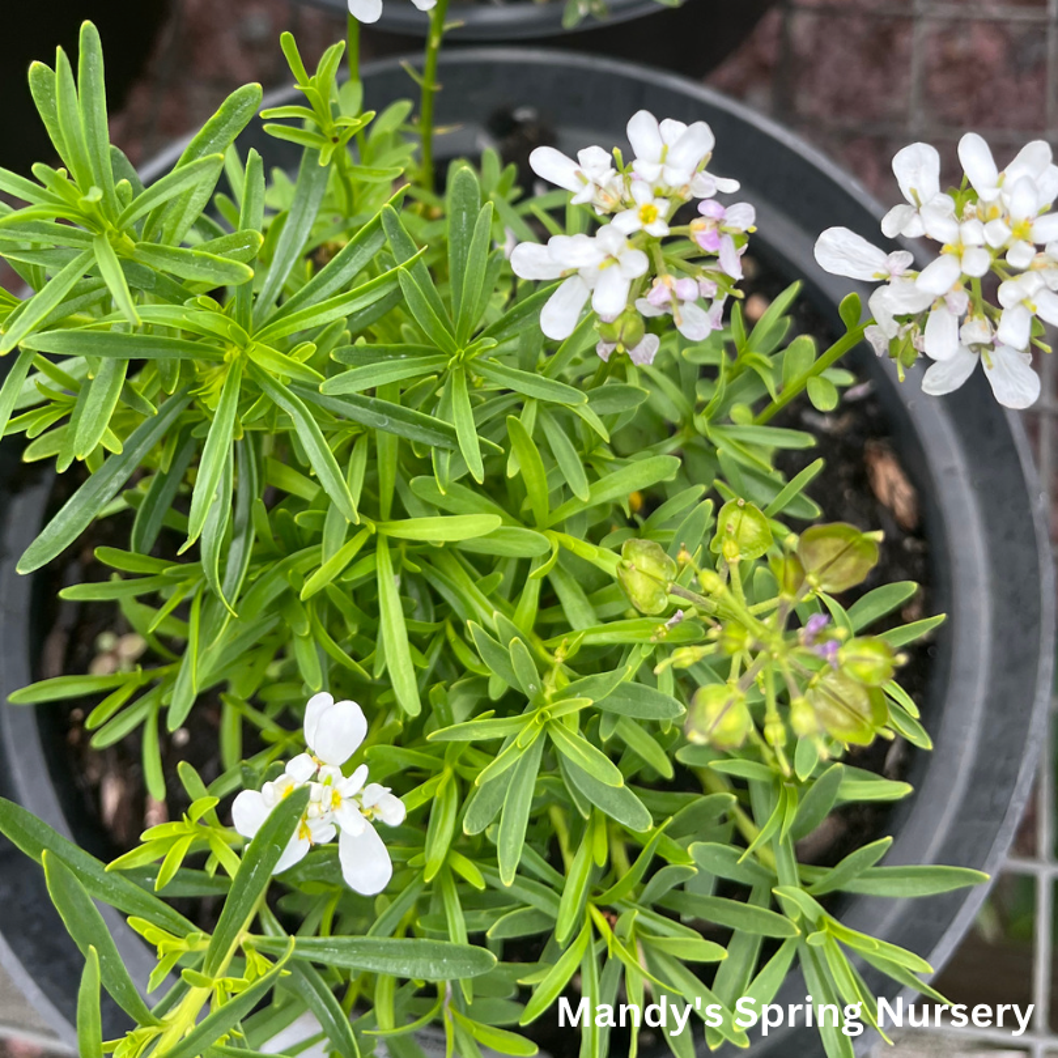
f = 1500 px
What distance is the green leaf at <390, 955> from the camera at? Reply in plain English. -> The camera depth at the green leaf at <390, 955> is 0.207 meters.
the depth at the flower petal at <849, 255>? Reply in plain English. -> From the lens, the flower petal at <849, 255> is about 0.212 meters away.
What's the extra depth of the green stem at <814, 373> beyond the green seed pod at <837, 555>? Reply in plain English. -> The green stem at <814, 373> is more remote from the camera than the green seed pod at <837, 555> by 0.032 meters.
